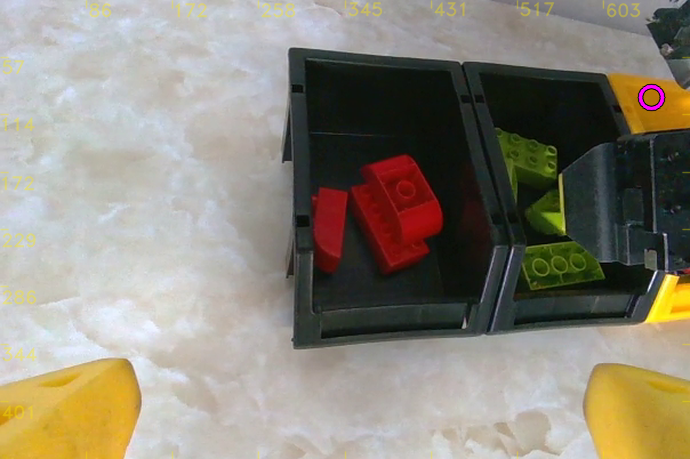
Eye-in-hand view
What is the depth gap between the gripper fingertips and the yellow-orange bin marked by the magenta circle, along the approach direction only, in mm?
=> 291
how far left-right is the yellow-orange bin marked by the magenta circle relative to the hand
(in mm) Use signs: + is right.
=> 229
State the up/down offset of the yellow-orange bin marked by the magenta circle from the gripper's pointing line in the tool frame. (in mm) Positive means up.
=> 5
